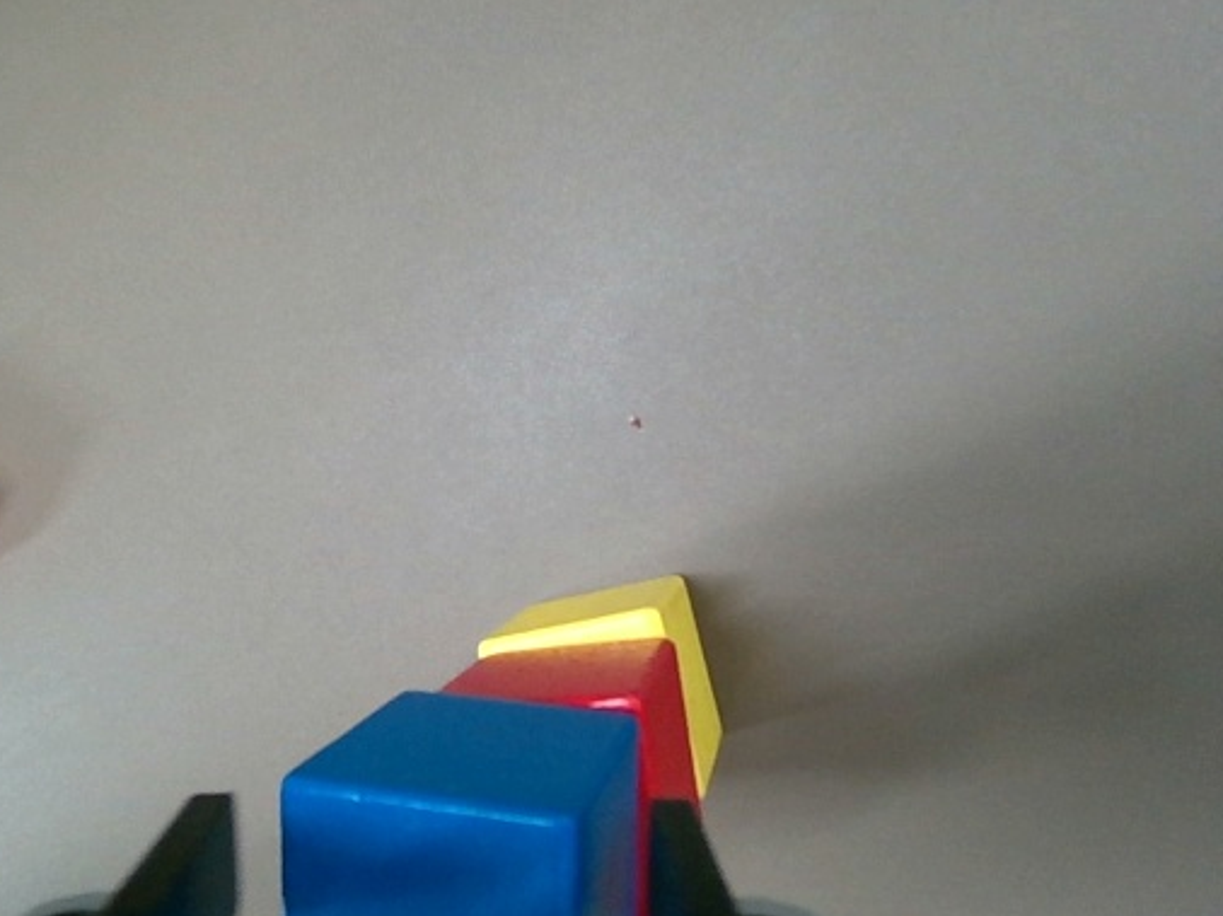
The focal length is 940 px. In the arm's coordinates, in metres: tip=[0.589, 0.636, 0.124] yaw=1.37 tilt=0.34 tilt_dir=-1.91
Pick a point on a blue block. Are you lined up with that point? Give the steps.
Blue block: pixel (460, 835)
Going straight down, the gripper lands at: (449, 842)
Error right in the image ~ 0.014 m
Error up in the image ~ 0.016 m
Image right, in the arm's axes = (cos(yaw), sin(yaw)) = (cos(1.37), sin(1.37)) = (0.199, 0.980)
Image up, in the arm's axes = (-sin(yaw), cos(yaw)) = (-0.980, 0.199)
Move = error right * image right + error up * image up = 0.014 * (0.199, 0.980) + 0.016 * (-0.980, 0.199) = (-0.013, 0.017) m
Goal = tip + move = (0.589, 0.636) + (-0.013, 0.017) = (0.576, 0.653) m
Distance to move = sqrt((-0.013)**2 + 0.017**2) = 0.021 m
Lined up (within 0.02 m)? 0.021 >= 0.02, so no
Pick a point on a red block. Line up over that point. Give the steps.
Red block: pixel (605, 677)
Going straight down, the gripper lands at: (449, 842)
Error right in the image ~ 0.020 m
Error up in the image ~ 0.022 m
Image right, in the arm's axes = (cos(yaw), sin(yaw)) = (cos(1.37), sin(1.37)) = (0.199, 0.980)
Image up, in the arm's axes = (-sin(yaw), cos(yaw)) = (-0.980, 0.199)
Move = error right * image right + error up * image up = 0.020 * (0.199, 0.980) + 0.022 * (-0.980, 0.199) = (-0.018, 0.024) m
Goal = tip + move = (0.589, 0.636) + (-0.018, 0.024) = (0.571, 0.660) m
Distance to move = sqrt((-0.018)**2 + 0.024**2) = 0.030 m
Already lined up (within 0.02 m)? 0.030 >= 0.02, so no
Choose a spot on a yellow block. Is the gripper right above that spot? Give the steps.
Yellow block: pixel (653, 607)
Going straight down, the gripper lands at: (449, 842)
Error right in the image ~ 0.022 m
Error up in the image ~ 0.029 m
Image right, in the arm's axes = (cos(yaw), sin(yaw)) = (cos(1.37), sin(1.37)) = (0.199, 0.980)
Image up, in the arm's axes = (-sin(yaw), cos(yaw)) = (-0.980, 0.199)
Move = error right * image right + error up * image up = 0.022 * (0.199, 0.980) + 0.029 * (-0.980, 0.199) = (-0.024, 0.027) m
Goal = tip + move = (0.589, 0.636) + (-0.024, 0.027) = (0.565, 0.663) m
Distance to move = sqrt((-0.024)**2 + 0.027**2) = 0.036 m
Lined up (within 0.02 m)? 0.036 >= 0.02, so no
